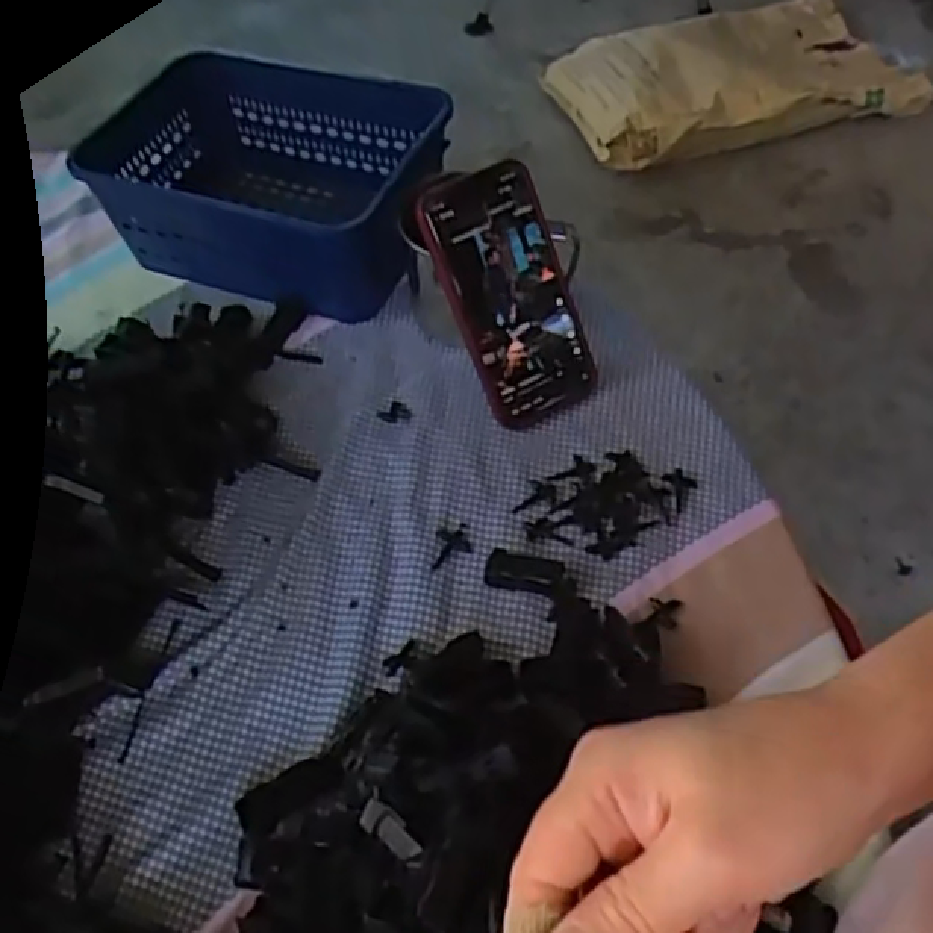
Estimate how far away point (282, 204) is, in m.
0.672
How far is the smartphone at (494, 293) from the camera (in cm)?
59.9
